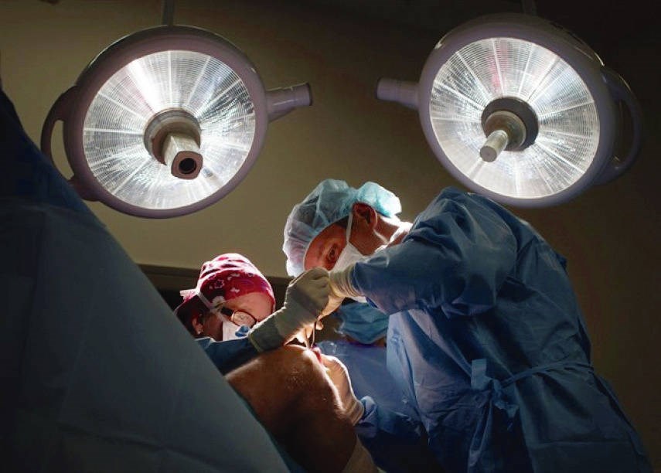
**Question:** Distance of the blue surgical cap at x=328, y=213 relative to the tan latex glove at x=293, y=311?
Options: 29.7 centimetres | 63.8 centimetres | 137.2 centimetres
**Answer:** 63.8 centimetres

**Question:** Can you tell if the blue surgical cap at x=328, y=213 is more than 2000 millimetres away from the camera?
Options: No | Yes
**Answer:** Yes

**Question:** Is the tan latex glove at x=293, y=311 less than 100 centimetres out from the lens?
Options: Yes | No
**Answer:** No

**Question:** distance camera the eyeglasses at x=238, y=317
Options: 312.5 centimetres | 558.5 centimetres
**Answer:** 312.5 centimetres

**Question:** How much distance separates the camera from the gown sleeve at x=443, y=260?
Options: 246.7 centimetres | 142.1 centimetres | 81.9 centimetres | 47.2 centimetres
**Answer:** 246.7 centimetres

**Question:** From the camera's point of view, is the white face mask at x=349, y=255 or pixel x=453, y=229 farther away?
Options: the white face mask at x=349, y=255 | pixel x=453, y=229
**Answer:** the white face mask at x=349, y=255

